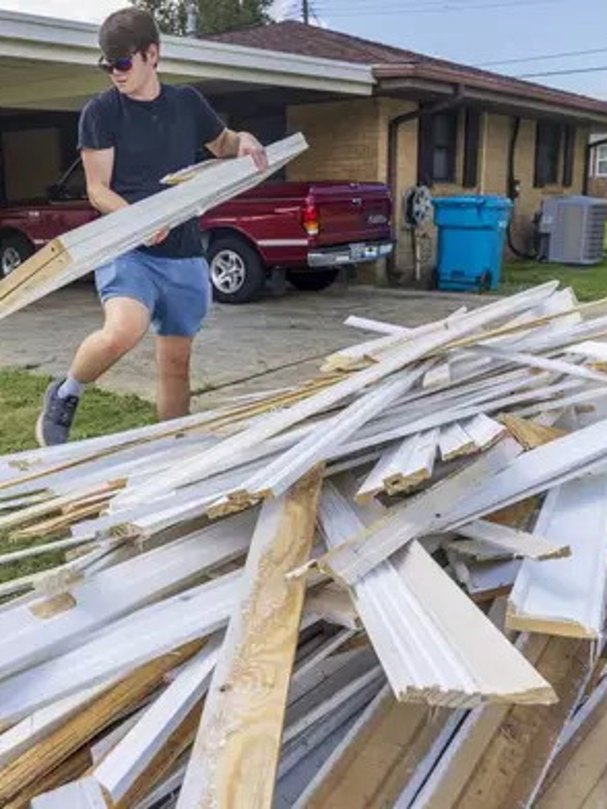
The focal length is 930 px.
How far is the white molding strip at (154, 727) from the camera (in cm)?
161.3
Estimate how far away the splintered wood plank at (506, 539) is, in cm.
201.7
